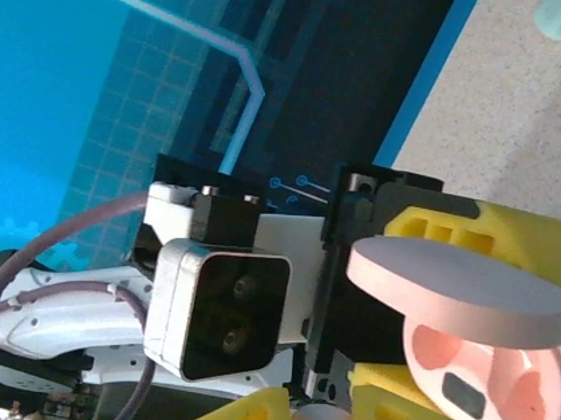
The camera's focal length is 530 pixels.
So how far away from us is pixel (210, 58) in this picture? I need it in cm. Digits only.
73.1
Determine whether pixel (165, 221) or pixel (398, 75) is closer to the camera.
pixel (165, 221)
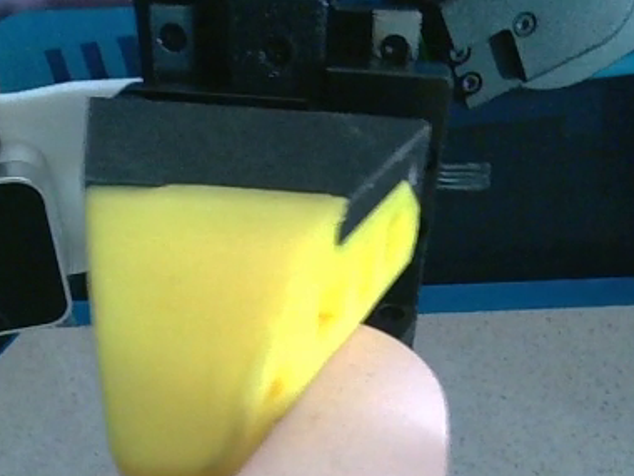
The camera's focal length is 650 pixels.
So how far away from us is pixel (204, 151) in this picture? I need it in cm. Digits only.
8.9
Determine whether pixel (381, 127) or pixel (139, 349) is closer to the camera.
pixel (139, 349)
